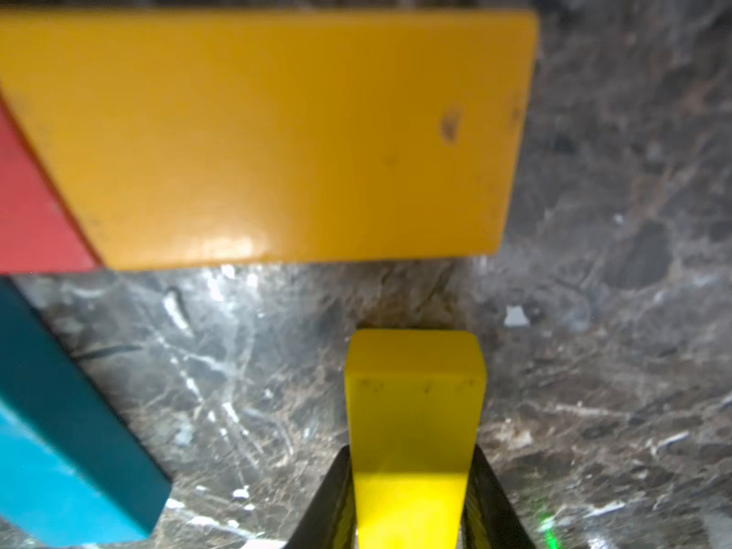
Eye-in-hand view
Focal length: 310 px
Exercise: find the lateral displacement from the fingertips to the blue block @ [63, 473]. 82 mm to the left
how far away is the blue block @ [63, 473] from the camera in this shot 73 mm
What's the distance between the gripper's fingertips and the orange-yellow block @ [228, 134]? 91 mm
